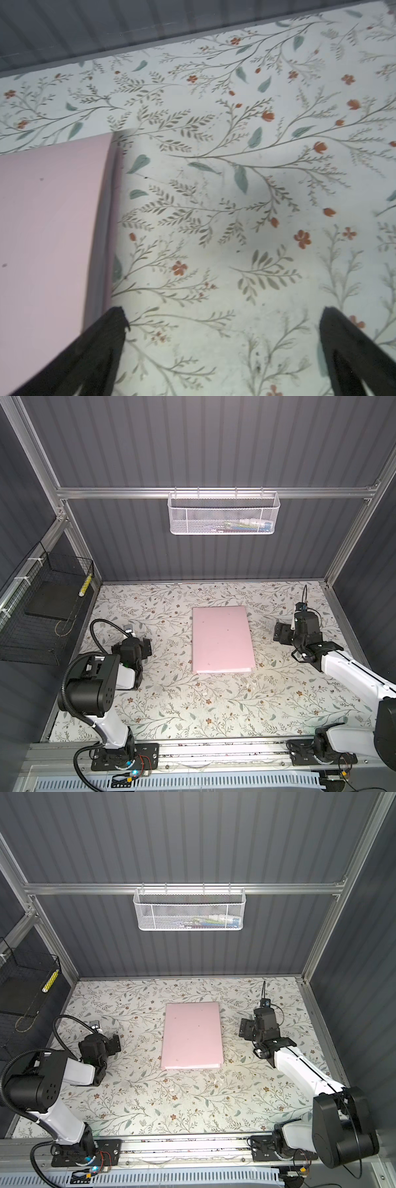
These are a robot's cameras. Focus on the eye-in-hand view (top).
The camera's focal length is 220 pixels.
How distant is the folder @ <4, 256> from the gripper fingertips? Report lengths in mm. around 261 millimeters
